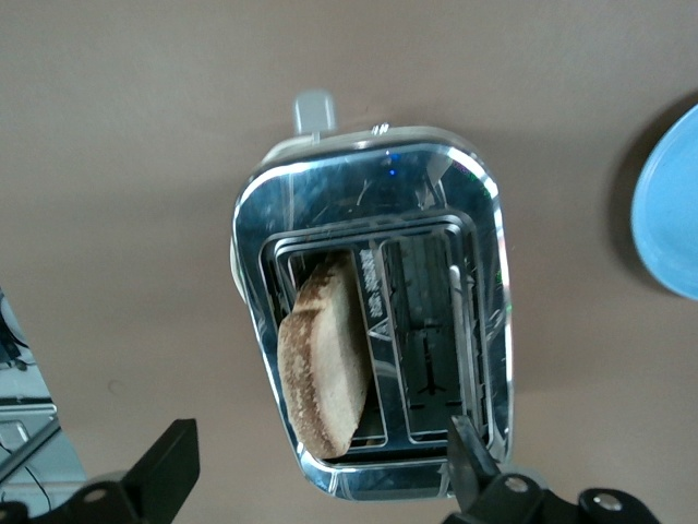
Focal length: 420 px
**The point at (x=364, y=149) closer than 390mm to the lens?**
Yep.

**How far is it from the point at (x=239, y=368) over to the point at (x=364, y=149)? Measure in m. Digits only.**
0.351

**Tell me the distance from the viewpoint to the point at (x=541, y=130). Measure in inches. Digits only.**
14.6

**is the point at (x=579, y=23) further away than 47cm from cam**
Nope.

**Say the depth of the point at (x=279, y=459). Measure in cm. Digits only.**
52.8

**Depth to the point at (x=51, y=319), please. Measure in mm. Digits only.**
485

